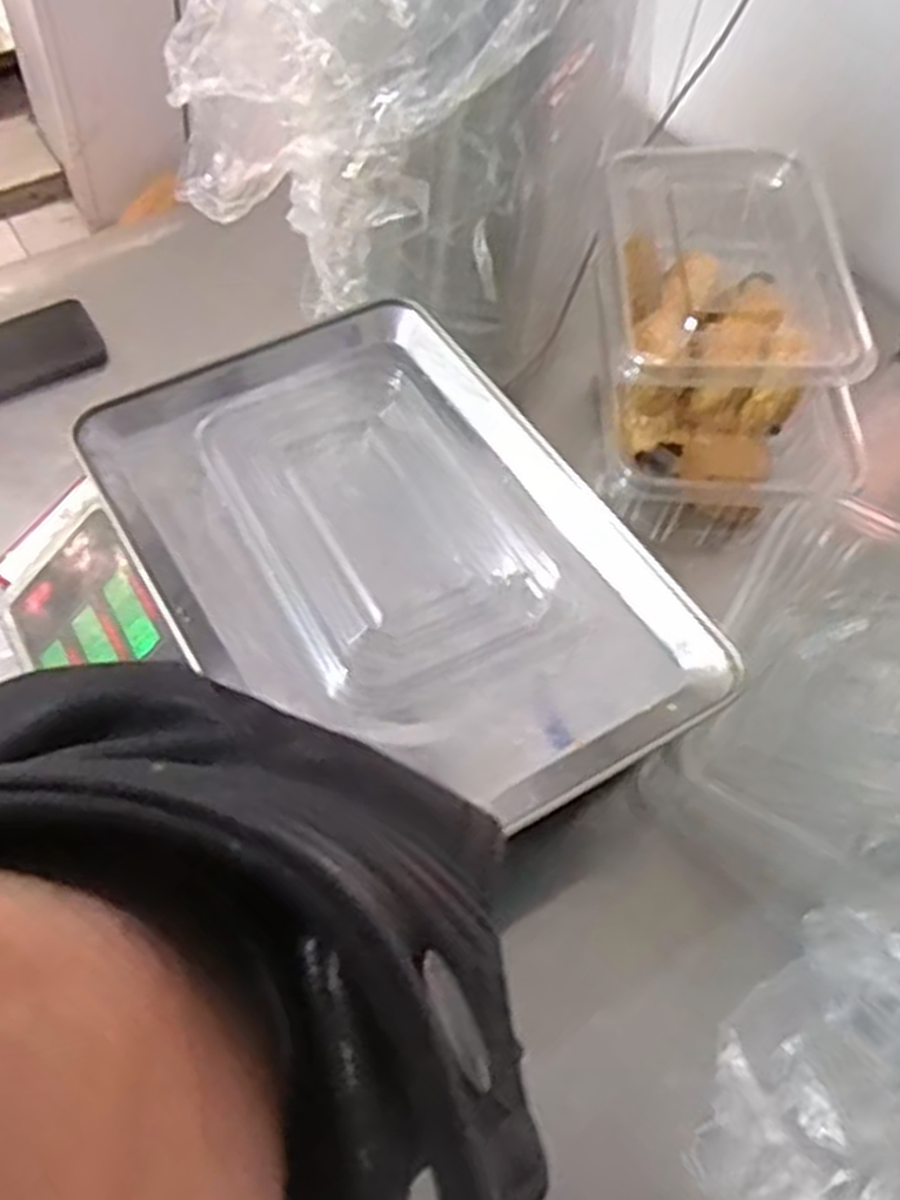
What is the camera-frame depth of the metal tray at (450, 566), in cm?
52.8
